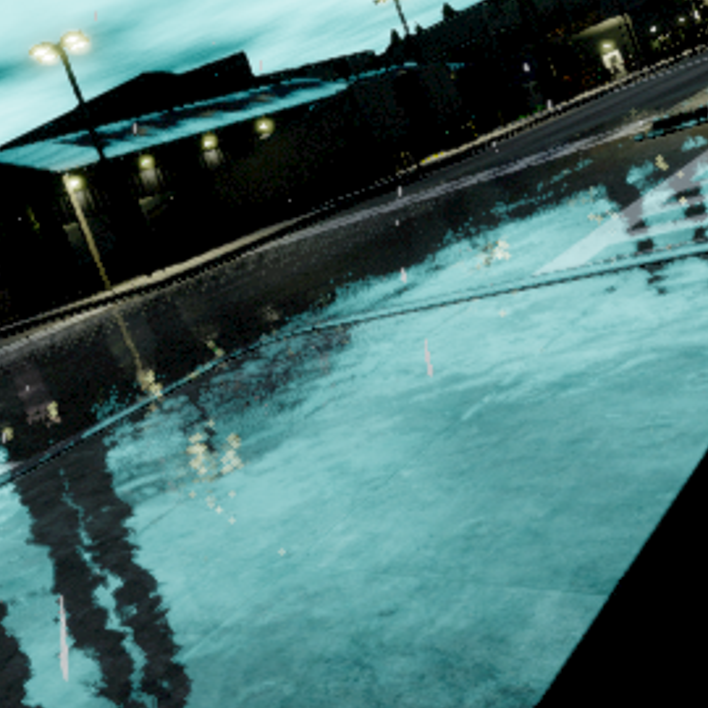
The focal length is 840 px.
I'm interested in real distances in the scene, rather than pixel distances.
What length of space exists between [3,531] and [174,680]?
2.79m

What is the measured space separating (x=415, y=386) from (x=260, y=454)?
1002 mm

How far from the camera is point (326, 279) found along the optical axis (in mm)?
13893

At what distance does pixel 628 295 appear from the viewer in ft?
18.1

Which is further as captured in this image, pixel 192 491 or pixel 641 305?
pixel 641 305

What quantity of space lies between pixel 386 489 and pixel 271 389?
106 inches

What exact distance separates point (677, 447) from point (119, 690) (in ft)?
6.95

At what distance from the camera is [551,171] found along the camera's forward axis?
17.8 metres

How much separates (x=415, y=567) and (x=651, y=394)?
1.42 m

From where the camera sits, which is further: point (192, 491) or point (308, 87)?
point (308, 87)

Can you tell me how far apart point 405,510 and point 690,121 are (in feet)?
50.4

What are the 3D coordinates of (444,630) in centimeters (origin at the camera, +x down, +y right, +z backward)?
(78, 23, -263)

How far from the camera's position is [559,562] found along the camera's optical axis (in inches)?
110

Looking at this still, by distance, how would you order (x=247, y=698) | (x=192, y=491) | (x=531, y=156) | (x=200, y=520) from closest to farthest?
1. (x=247, y=698)
2. (x=200, y=520)
3. (x=192, y=491)
4. (x=531, y=156)

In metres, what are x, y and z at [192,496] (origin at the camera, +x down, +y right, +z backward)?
(0.75, -0.89, -4.53)

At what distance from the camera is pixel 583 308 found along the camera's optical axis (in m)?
5.56

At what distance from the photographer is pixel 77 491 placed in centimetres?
540

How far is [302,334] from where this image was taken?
8.11 metres

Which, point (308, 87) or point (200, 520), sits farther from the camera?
point (308, 87)

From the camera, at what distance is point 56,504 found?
5.27 metres

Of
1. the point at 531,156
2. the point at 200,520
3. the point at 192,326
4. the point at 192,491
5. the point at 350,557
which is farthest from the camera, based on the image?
the point at 531,156

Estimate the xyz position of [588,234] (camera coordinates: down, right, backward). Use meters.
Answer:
(-1.33, 2.44, -9.50)

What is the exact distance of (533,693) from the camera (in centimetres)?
226
